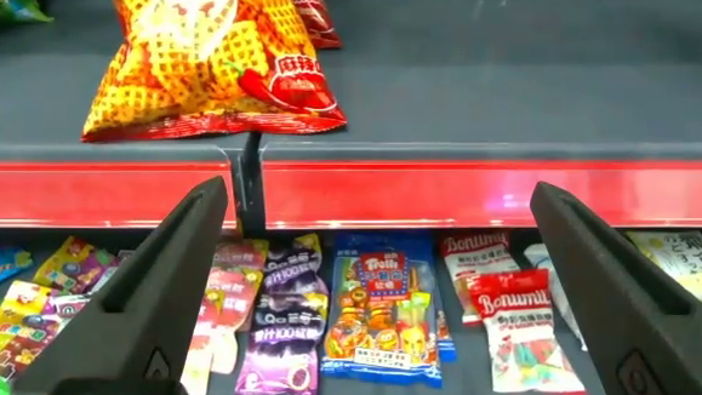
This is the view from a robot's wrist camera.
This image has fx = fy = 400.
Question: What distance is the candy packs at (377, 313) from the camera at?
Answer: 468 millimeters

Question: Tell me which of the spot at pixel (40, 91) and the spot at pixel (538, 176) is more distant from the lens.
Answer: The spot at pixel (40, 91)

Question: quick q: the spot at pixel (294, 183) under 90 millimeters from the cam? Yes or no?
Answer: No

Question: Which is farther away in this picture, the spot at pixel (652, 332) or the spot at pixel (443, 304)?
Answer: The spot at pixel (443, 304)

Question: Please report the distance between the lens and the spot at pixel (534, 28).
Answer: 321 millimeters

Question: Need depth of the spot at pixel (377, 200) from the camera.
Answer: 197 millimeters

